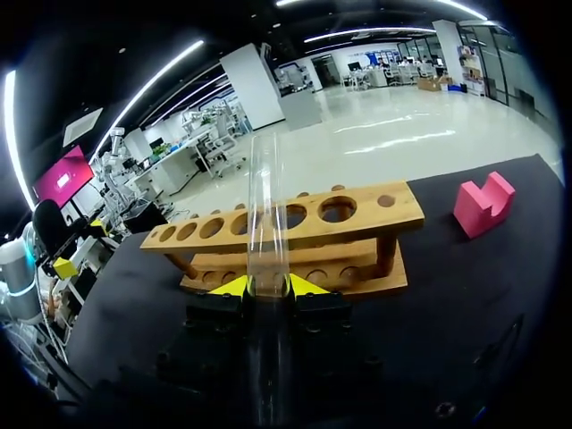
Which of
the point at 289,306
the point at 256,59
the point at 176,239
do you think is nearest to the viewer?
the point at 289,306

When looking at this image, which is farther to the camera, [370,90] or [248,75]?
[370,90]

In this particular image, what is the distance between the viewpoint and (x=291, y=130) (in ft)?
11.40

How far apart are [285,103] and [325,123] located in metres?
0.85

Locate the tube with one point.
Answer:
(269, 197)

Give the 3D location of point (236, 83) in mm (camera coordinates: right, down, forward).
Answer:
(-962, -3164, 3986)

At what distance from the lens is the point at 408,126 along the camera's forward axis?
201.8 centimetres

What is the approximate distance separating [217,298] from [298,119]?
3725 mm

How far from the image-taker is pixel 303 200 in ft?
0.38

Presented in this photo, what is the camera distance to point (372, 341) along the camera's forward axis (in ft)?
0.31

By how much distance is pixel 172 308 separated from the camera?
0.614 ft

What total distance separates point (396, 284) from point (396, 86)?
6.87m

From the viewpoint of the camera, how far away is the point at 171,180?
3.19m

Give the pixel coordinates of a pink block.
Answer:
(483,204)

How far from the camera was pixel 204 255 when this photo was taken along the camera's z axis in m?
0.23

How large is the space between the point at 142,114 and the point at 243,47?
144.11 inches

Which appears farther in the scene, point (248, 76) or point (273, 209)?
point (248, 76)

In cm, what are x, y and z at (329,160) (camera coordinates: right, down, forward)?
(62.9, -54.3, 205.4)

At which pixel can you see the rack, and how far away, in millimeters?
(380, 219), 82 millimeters

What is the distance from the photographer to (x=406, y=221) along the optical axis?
0.07 m
